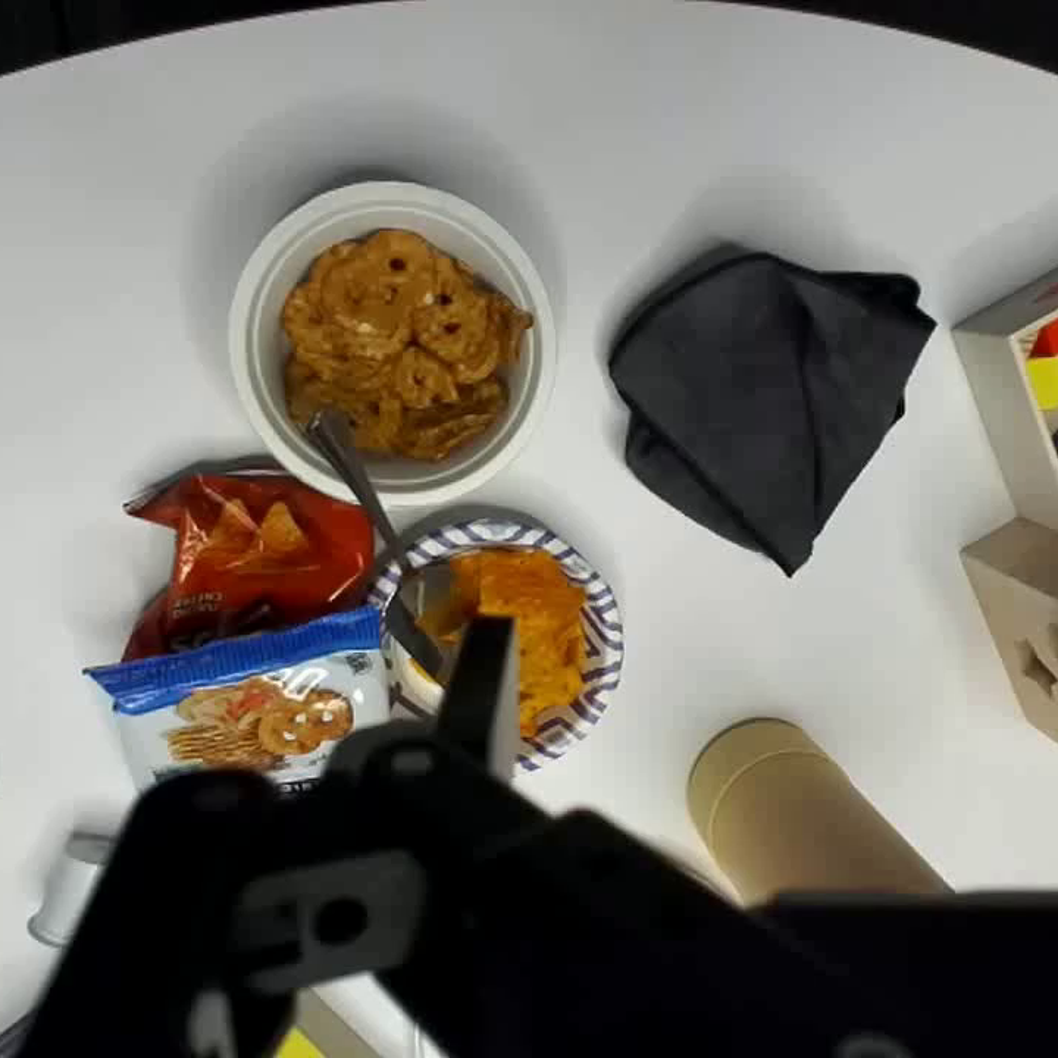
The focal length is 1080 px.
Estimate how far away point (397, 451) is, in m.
0.555
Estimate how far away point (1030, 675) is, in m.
0.669
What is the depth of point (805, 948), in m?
0.080
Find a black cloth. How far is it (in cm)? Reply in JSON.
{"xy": [763, 357], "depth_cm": 59.2}
